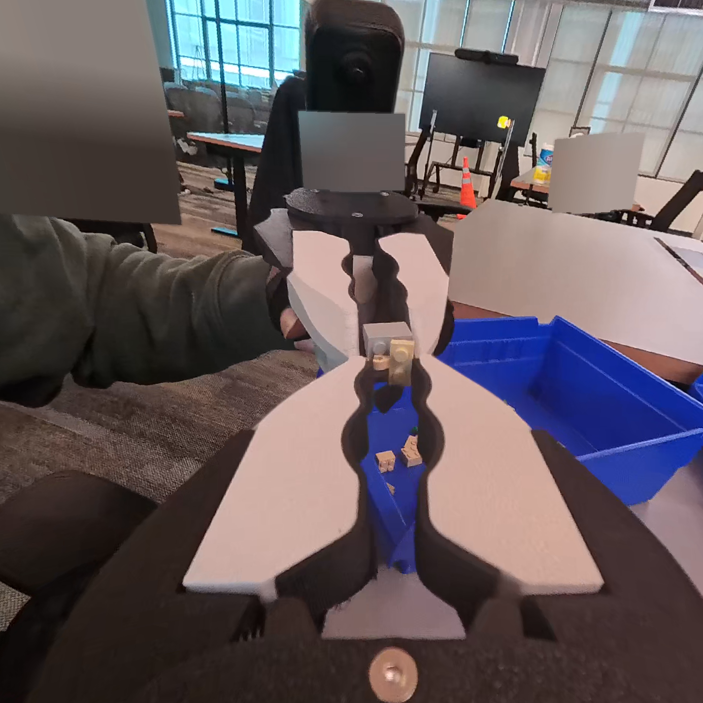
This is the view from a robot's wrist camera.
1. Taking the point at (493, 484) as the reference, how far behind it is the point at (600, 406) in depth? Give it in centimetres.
33.1 centimeters.
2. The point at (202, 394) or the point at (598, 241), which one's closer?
The point at (598, 241).
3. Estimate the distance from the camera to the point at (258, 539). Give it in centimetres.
6.9 centimeters.
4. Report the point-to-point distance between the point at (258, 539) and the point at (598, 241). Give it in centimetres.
131.9 centimeters.
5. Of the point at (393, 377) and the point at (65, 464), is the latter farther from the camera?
Yes.
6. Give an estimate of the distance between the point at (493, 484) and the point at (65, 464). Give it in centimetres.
153.9 centimeters.
